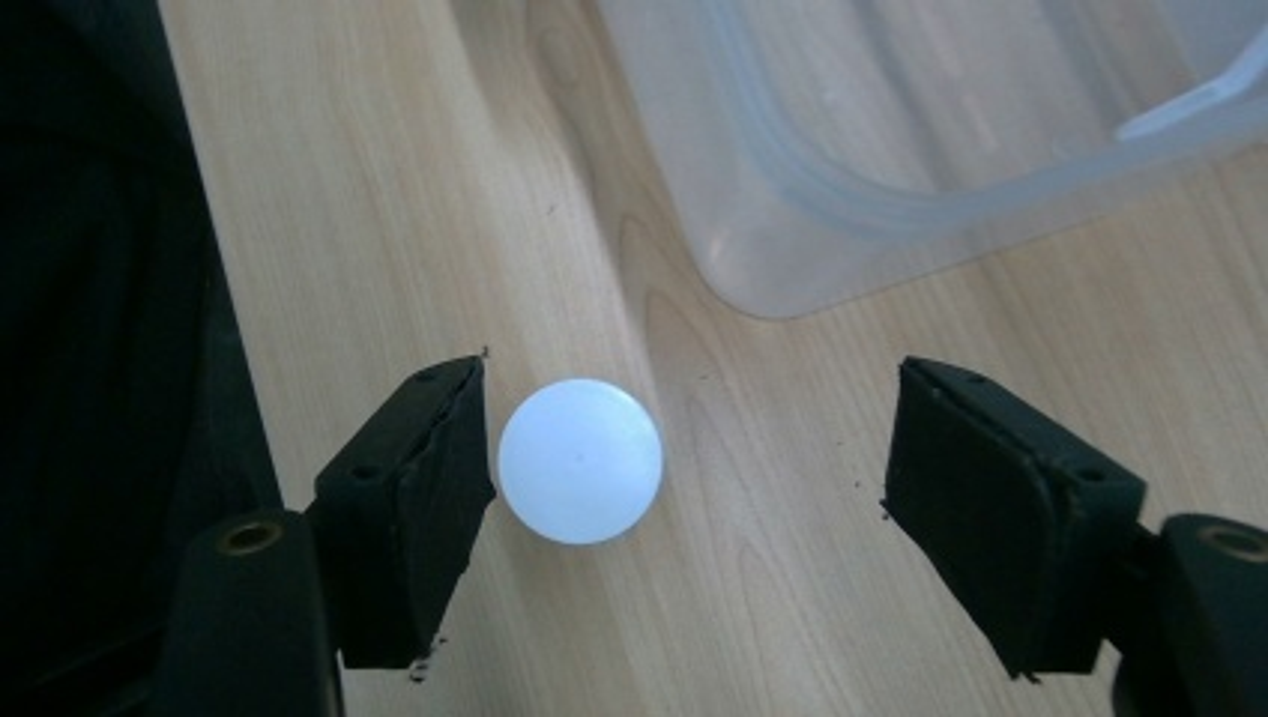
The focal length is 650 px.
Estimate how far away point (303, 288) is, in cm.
21.6
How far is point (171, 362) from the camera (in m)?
0.28
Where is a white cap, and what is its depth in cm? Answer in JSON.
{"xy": [581, 458], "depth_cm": 15.7}
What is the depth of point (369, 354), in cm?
21.3
